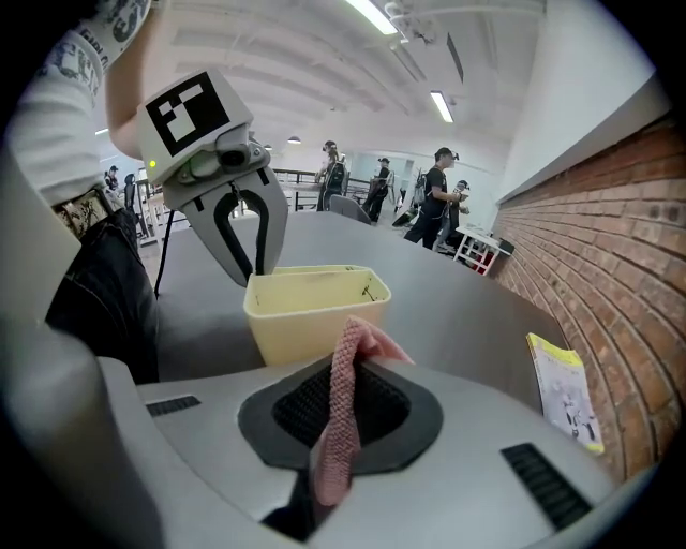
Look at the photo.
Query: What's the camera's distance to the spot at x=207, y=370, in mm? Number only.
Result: 136
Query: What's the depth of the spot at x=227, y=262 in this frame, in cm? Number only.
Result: 12.9
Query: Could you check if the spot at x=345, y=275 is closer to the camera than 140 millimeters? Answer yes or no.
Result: no
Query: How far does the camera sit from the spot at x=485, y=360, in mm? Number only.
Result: 201
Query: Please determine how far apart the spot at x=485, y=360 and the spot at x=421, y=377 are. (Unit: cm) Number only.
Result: 26.2
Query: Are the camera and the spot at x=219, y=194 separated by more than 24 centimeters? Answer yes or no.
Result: no
